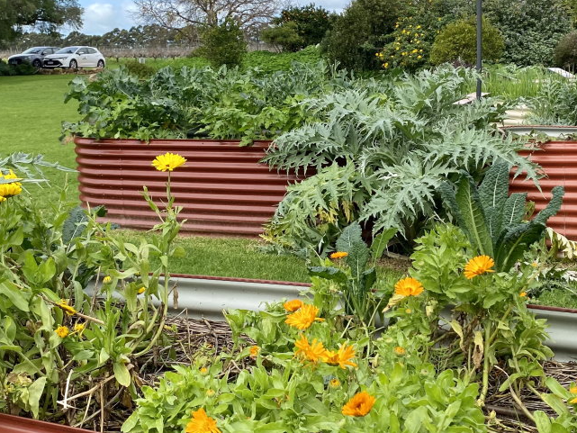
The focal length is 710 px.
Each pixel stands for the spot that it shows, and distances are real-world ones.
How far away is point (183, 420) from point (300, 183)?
3.18 metres

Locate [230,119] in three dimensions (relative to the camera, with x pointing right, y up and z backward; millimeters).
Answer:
(-421, 711, -5135)

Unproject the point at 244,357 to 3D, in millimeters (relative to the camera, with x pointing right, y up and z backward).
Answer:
(-115, -363, -1887)

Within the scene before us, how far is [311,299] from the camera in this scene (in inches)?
75.3

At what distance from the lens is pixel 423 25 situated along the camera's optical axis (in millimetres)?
21567

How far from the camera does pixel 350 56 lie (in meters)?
21.2

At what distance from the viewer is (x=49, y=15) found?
147ft

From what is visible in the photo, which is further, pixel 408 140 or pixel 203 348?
pixel 408 140

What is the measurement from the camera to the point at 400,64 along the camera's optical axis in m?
20.2

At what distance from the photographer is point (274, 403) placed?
135 centimetres

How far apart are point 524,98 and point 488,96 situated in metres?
5.41

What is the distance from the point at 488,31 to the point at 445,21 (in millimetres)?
3807

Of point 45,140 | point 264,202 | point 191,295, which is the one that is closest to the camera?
point 191,295

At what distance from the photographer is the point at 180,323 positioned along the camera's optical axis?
216cm

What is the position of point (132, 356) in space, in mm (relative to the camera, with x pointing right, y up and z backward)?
(-401, -355, -1874)

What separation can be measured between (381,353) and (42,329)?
2.58ft

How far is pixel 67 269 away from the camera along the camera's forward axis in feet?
6.68

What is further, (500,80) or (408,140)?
(500,80)

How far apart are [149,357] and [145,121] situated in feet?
12.6

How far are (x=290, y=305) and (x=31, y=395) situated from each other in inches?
23.9

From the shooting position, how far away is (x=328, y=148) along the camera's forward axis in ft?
14.7

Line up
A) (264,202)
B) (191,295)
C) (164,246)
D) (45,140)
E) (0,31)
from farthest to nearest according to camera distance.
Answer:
(0,31) → (45,140) → (264,202) → (191,295) → (164,246)
